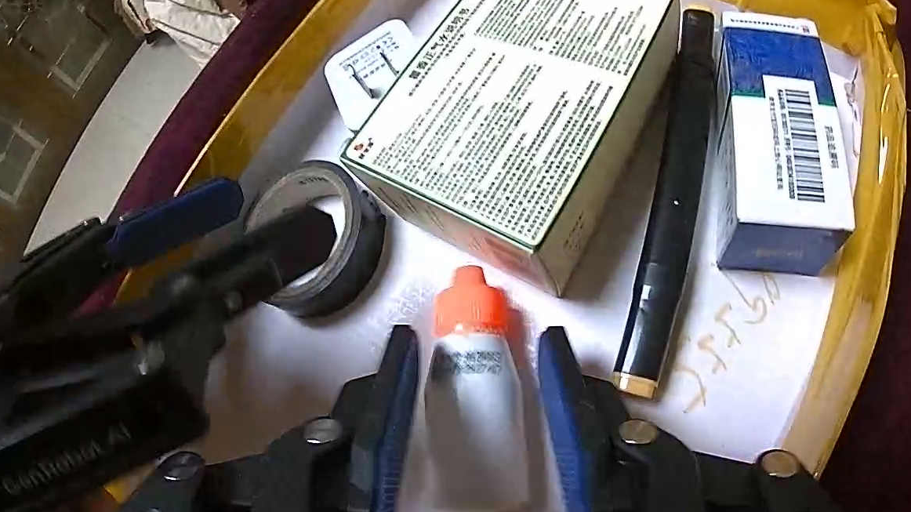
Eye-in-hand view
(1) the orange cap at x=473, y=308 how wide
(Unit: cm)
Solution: About 2 cm.
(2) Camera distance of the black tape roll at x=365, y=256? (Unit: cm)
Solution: The camera is 17 cm from the black tape roll at x=365, y=256.
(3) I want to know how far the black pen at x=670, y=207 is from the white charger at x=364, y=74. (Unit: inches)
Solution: ~5 in
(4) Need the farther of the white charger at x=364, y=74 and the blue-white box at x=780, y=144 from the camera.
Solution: The white charger, it's more distant.
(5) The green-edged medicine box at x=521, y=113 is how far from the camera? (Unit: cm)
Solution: Approximately 13 cm.
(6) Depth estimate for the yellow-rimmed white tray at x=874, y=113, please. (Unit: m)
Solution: It's about 0.10 m away.
